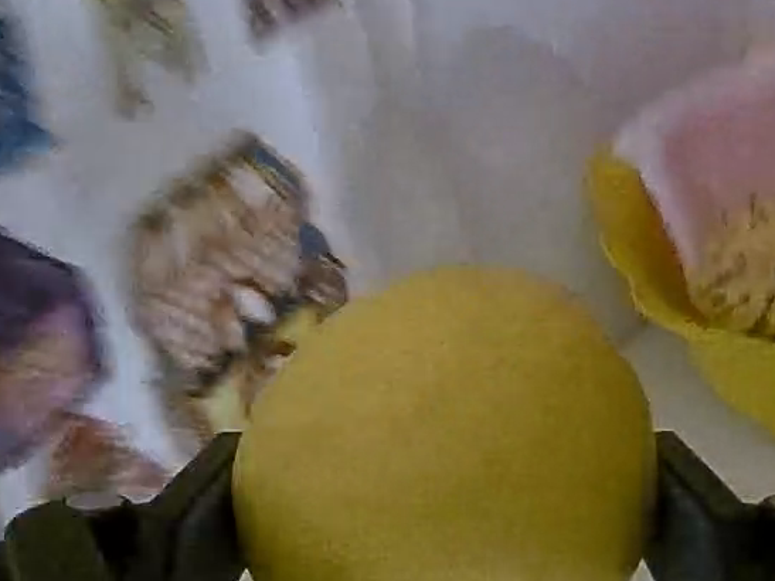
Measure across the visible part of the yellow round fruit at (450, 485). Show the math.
True size ≈ 4.9 cm
Opposite edges: (253, 573), (645, 399)
Size in the image = √((645 − 253)² + (573 − 399)²) = 429 px
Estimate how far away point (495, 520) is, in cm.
10.8
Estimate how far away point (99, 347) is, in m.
0.30
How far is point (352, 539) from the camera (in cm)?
10.9
